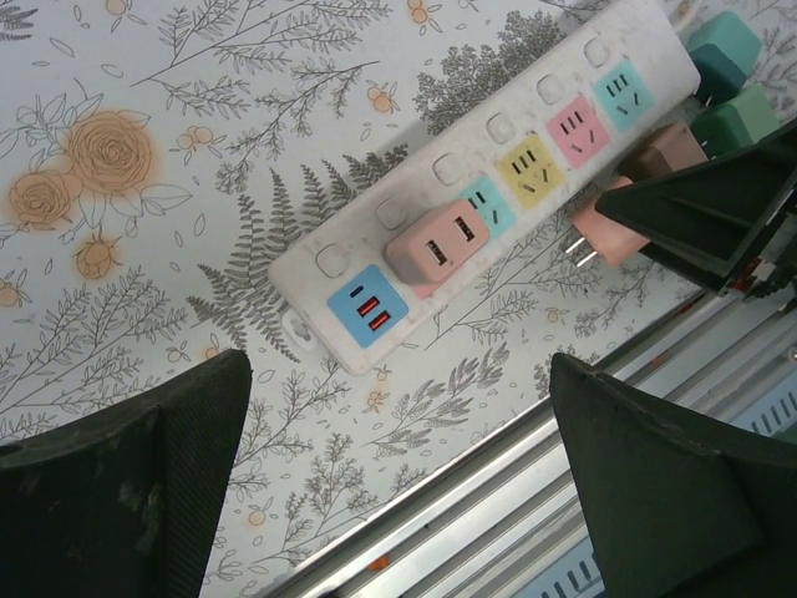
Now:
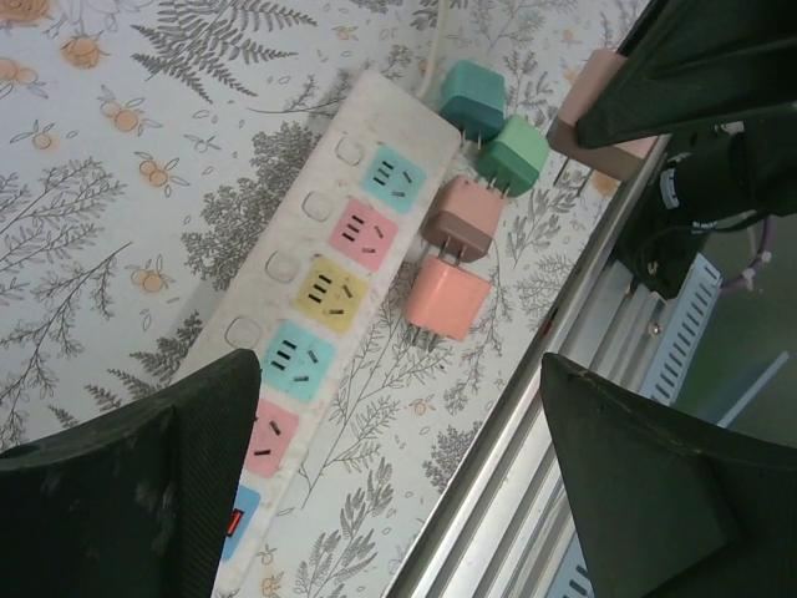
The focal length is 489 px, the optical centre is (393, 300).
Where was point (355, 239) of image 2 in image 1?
[569, 133]
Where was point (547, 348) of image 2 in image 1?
[684, 321]
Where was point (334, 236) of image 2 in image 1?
[553, 122]
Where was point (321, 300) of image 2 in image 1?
[521, 173]
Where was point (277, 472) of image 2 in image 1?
[429, 298]
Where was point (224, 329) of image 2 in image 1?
[435, 158]
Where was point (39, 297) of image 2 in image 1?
[294, 75]
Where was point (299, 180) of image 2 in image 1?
[542, 60]
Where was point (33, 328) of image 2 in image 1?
[281, 99]
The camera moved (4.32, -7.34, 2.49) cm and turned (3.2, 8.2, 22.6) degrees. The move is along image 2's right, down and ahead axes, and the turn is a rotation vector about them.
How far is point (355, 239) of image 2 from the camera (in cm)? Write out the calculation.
Same point in image 1: (569, 133)
Lens distortion: small
Without the rotation = (569, 133) rotated by (-3.2, -8.2, -22.6) degrees = (425, 128)
Parallax in y = 128 - 239 = -111 px
Pixels from centre = 128 - 300 = -172 px
Depth = (focal length × move down - pixels from centre × move ahead) / parallax = (489 × (-7.34) - (-172) × 2.49) / (-111) = (-3589.26 - (-428.28)) / (-111) = -3160.98 / (-111) = 28.5 cm
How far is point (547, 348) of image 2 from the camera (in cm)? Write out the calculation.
Same point in image 1: (684, 321)
Lens distortion: small
Without the rotation = (684, 321) rotated by (-3.2, -8.2, -22.6) degrees = (589, 253)
Parallax in y = 253 - 348 = -95 px
Pixels from centre = 253 - 300 = -47 px
Depth = (focal length × move down - pixels from centre × move ahead) / parallax = (489 × (-7.34) - (-47) × 2.49) / (-95) = (-3589.26 - (-117.03)) / (-95) = -3472.23 / (-95) = 36.5 cm
